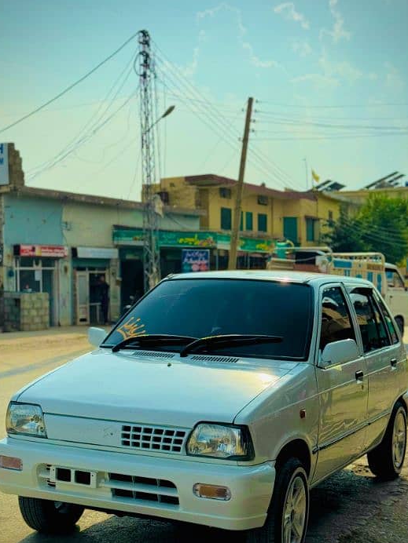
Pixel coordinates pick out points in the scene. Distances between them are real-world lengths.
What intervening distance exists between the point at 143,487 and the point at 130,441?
0.82 feet

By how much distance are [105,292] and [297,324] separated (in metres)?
26.5

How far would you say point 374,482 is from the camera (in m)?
6.54

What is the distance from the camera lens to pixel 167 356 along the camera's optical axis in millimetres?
4982

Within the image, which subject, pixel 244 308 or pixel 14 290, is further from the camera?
pixel 14 290

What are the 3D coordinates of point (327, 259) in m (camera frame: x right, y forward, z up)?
(3.18, 20.03, 0.31)

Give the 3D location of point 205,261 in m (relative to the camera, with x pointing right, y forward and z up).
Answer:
(0.07, 32.52, 0.41)

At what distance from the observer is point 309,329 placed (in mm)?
5132

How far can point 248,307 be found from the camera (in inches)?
213

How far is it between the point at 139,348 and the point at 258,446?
1.48 meters

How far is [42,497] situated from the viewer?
430 centimetres

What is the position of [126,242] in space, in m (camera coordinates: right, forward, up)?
(-3.31, 33.05, 1.22)

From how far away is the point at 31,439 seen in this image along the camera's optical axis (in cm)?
440

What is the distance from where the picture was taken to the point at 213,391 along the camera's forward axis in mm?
4265

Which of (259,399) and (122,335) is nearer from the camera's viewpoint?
(259,399)

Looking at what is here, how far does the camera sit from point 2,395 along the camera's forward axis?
11.5 metres

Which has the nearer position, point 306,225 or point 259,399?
point 259,399

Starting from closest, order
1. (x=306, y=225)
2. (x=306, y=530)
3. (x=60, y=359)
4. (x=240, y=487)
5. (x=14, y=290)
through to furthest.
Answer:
1. (x=240, y=487)
2. (x=306, y=530)
3. (x=60, y=359)
4. (x=14, y=290)
5. (x=306, y=225)

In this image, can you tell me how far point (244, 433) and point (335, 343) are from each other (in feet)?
4.31

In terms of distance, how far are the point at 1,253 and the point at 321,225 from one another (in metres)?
35.6

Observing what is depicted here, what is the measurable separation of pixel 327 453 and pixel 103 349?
1.69 metres

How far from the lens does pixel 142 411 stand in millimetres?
4129

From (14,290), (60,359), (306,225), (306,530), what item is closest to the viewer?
(306,530)
